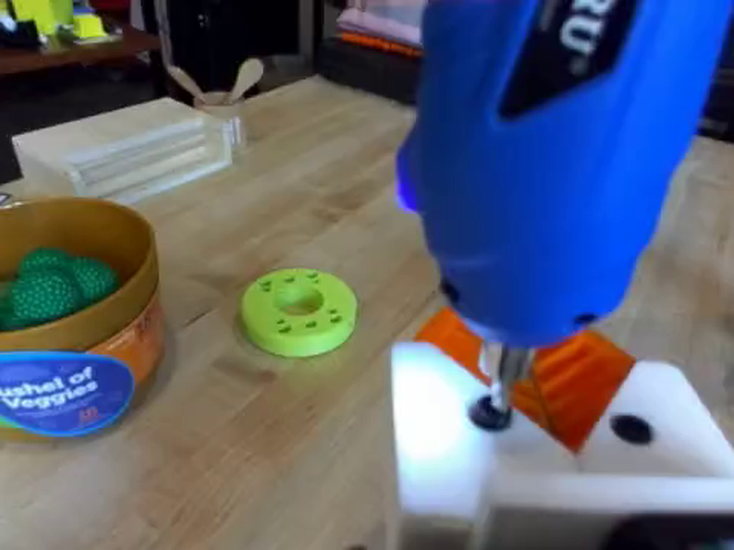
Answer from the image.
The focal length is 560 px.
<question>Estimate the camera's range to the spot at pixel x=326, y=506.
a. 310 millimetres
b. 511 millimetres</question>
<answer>a.</answer>
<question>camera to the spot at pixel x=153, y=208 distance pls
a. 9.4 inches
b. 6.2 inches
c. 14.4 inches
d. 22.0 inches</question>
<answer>d.</answer>
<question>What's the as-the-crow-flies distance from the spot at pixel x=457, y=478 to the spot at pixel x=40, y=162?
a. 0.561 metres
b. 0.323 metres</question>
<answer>a.</answer>
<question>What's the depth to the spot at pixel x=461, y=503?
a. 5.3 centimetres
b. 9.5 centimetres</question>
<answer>b.</answer>
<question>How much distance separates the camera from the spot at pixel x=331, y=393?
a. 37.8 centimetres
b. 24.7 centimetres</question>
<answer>a.</answer>
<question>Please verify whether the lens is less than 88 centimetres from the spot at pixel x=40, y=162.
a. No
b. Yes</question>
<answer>b.</answer>
